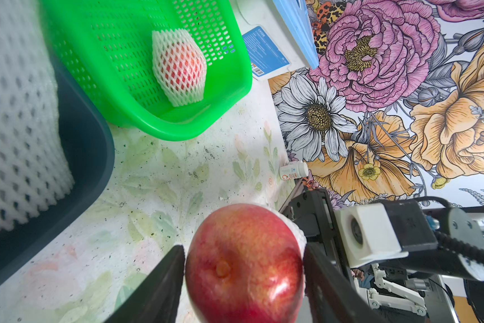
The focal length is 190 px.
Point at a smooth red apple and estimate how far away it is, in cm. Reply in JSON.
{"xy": [244, 266], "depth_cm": 7.7}
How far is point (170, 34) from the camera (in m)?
0.246
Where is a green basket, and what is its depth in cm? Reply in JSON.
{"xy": [99, 23], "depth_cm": 22.8}
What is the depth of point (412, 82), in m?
0.567
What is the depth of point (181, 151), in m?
0.293
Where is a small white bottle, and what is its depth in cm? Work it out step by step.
Pixel: (296, 170)
Edge pixels: (279, 172), (308, 168)
Size in pixels = sqrt((308 - 279)^2 + (172 - 168)^2) = 29 px
Physical size ≈ 8.9 cm
Depth = focal length * physical size / size in pixels = 190 * 8.9 / 29 = 58.3 cm
